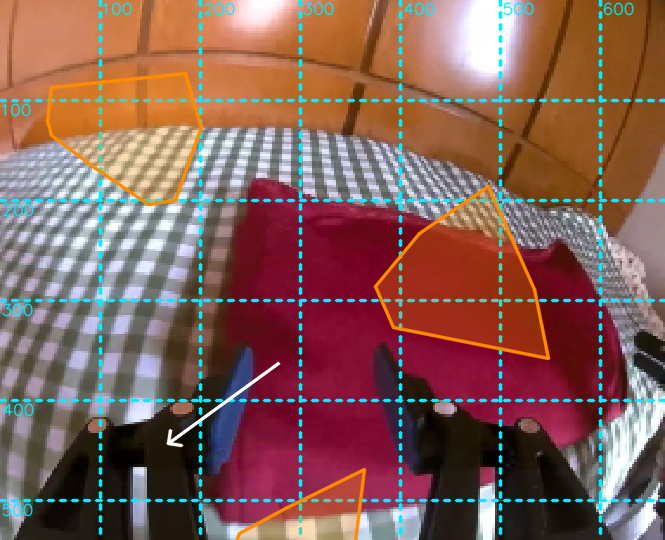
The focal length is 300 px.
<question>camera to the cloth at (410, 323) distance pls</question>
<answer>Close to 19.1 centimetres.</answer>
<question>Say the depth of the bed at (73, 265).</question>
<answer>Looks like 17.7 centimetres.</answer>
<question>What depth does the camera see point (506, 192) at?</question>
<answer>Close to 52.3 centimetres.</answer>
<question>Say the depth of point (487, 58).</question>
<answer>I'd say 41.1 centimetres.</answer>
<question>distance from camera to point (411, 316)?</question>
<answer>It's about 19.6 centimetres away.</answer>
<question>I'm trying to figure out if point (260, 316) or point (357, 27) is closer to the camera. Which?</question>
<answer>Point (260, 316) is nearer.</answer>
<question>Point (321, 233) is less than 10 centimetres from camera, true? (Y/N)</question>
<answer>N</answer>
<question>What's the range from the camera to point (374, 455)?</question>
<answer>Estimated at 12.7 centimetres.</answer>
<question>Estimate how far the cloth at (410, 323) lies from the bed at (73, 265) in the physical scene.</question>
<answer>26.8 centimetres</answer>
